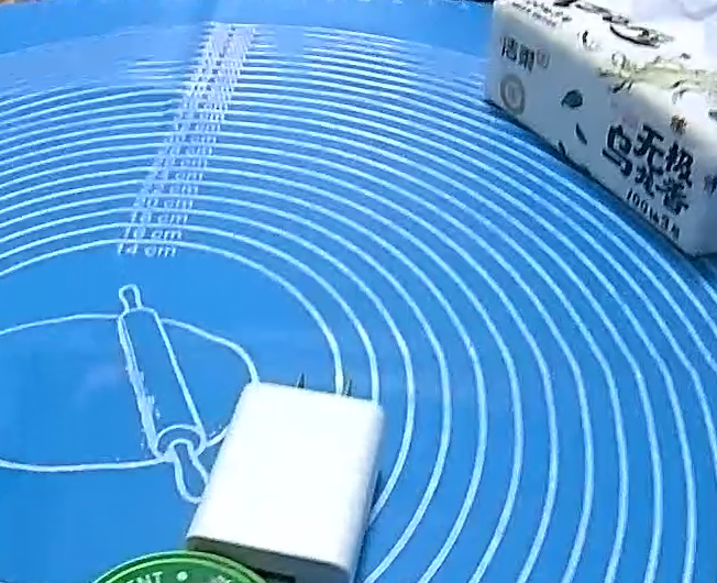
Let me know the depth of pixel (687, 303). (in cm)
26.5 cm
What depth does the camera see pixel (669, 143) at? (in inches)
10.8 in
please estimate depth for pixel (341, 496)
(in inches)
6.6 in
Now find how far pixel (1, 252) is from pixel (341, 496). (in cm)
16.9 cm
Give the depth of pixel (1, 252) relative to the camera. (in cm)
27.0 cm
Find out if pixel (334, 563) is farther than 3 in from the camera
yes
